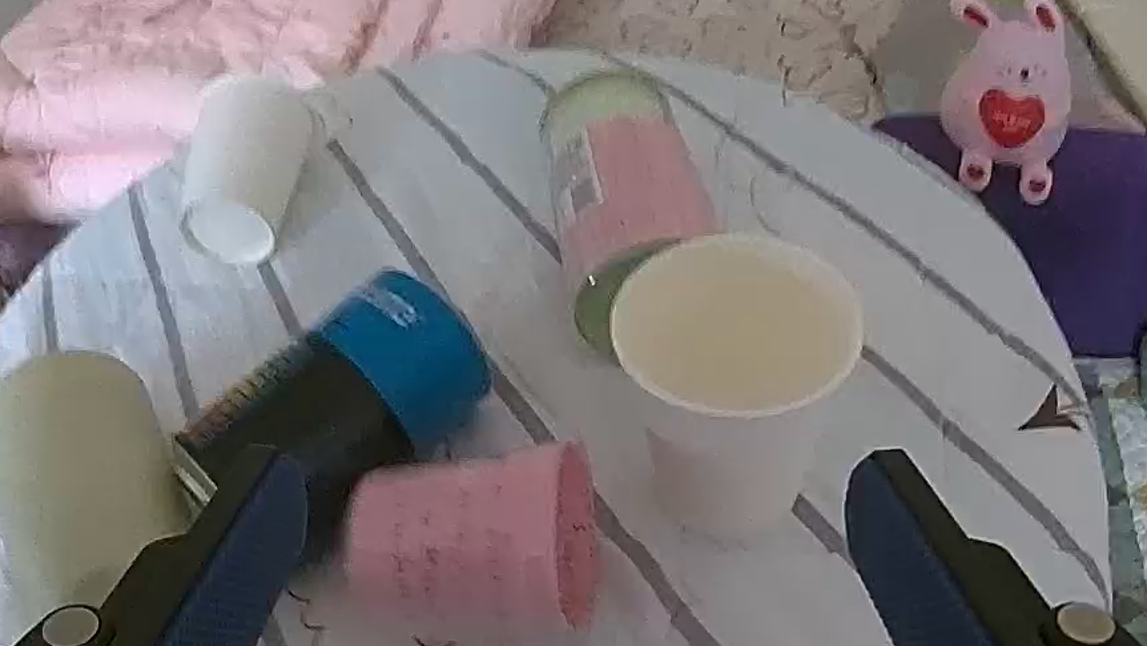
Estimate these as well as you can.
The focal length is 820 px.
<question>Can you tell me if the white paper cup located at (737, 333) is too wide for a gripper that opens to 0.03 m? Answer in JSON.</question>
<answer>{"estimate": true}</answer>
<question>in this photo, which way does the pink cup located at (487, 544) have to slide to end up at the white paper cup located at (737, 333): right or left? Answer in JSON.</question>
<answer>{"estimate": "right"}</answer>
<question>Using the white paper cup located at (737, 333) as the origin, is the pink cup located at (487, 544) up or down along the image's vertical axis? Answer in JSON.</question>
<answer>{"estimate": "down"}</answer>
